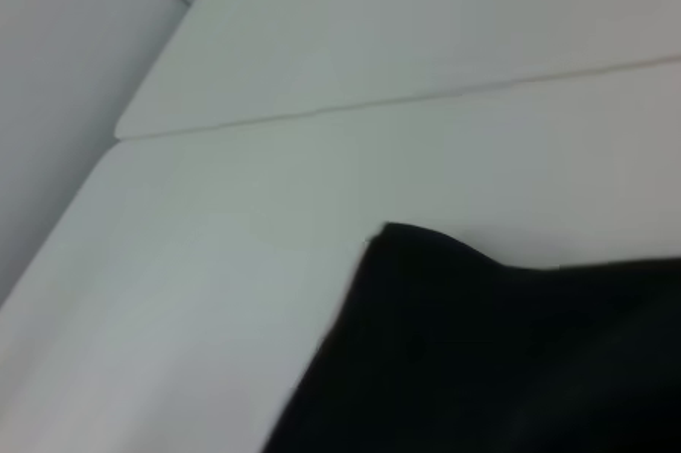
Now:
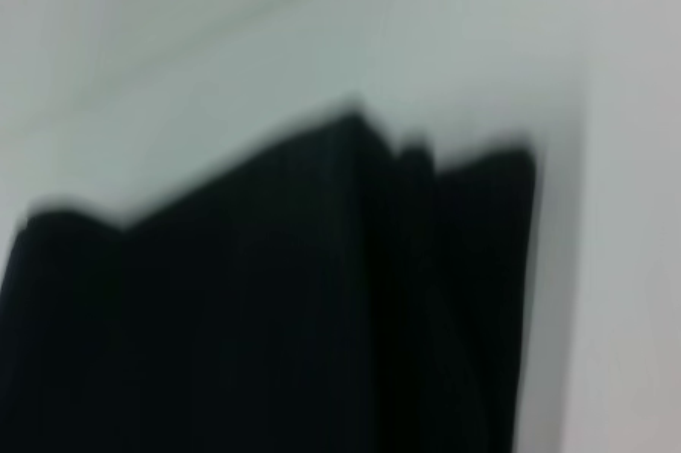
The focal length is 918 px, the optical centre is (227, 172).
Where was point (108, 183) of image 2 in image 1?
[456, 198]
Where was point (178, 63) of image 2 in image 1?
[565, 81]
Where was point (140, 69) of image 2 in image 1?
[509, 75]
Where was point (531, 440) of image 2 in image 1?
out of view
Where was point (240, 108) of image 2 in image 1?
[657, 161]
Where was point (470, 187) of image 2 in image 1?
out of view
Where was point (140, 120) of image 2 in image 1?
[505, 137]
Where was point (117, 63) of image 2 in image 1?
[477, 60]
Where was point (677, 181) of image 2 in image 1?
out of view
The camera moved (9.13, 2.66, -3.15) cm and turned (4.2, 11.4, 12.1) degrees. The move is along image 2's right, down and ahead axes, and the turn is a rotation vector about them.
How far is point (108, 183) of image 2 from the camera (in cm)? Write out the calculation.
Match in image 1: (456, 198)
Lens distortion: small
Without the rotation = (456, 198) rotated by (-4.2, -11.4, -12.1) degrees = (278, 235)
Parallax in x = 278 − 108 = 170 px
Pixels from centre = 278 − 227 = 51 px
Depth = (focal length × move right − pixels from centre × move ahead) / parallax = (918 × 9.13 − 51 × (-3.15)) / 170 = (8381.34 − (-160.65)) / 170 = 8541.99 / 170 = 50.2 cm
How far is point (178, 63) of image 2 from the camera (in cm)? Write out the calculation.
Match in image 1: (565, 81)
Lens distortion: small
Without the rotation = (565, 81) rotated by (-4.2, -11.4, -12.1) degrees = (351, 105)
Parallax in x = 351 − 178 = 173 px
Pixels from centre = 351 − 227 = 124 px
Depth = (focal length × move right − pixels from centre × move ahead) / parallax = (918 × 9.13 − 124 × (-3.15)) / 173 = (8381.34 − (-390.6)) / 173 = 8771.94 / 173 = 50.7 cm
